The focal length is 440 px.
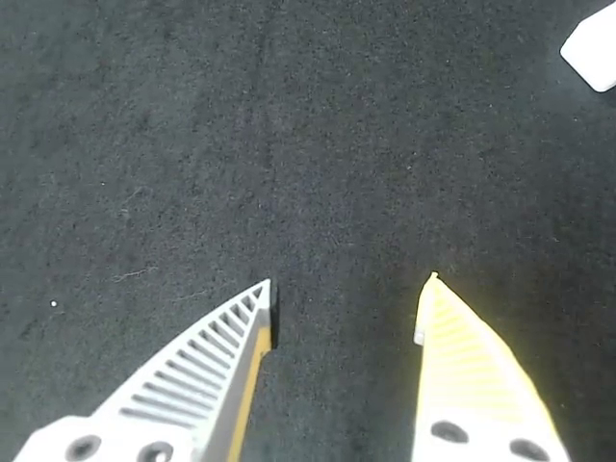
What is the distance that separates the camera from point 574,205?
18.9 cm

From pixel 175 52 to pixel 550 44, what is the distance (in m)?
0.185

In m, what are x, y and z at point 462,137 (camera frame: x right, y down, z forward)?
(0.075, -0.040, 0.201)

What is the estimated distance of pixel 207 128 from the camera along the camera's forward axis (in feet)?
0.700

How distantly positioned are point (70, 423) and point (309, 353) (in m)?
0.118

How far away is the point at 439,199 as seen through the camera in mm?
194

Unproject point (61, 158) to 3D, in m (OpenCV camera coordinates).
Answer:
(-0.116, -0.033, 0.215)

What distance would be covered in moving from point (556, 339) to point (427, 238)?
63 millimetres

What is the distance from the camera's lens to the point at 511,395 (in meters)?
0.082

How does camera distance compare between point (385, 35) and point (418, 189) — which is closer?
point (418, 189)

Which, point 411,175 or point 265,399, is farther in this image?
point 411,175

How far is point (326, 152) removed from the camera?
0.205 meters

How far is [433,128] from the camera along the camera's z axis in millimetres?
204

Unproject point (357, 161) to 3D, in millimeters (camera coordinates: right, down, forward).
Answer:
(28, -30, 202)

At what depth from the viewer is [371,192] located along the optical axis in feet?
0.649

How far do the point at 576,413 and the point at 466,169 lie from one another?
0.348 ft

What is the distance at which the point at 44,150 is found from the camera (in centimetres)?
21.7

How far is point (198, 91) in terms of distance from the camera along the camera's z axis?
0.219 meters

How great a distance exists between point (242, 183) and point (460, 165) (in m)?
0.100

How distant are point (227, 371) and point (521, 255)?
5.69 inches
